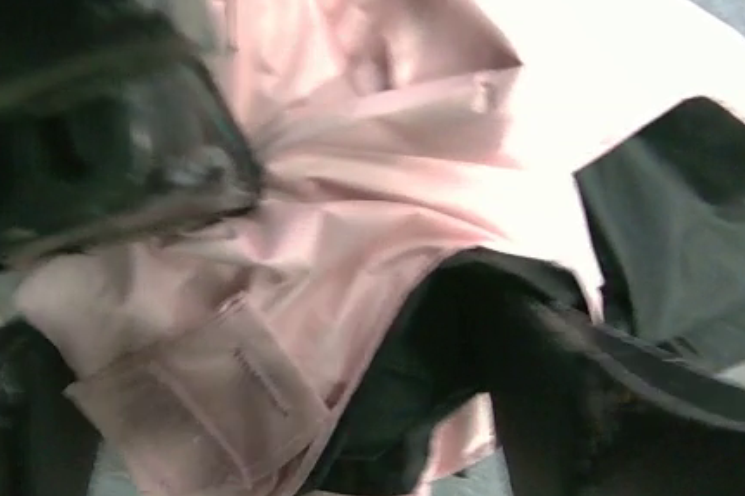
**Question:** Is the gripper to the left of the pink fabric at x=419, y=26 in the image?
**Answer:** Yes

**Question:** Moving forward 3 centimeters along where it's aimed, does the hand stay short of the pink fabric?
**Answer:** No

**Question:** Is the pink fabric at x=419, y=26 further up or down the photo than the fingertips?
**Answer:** Up

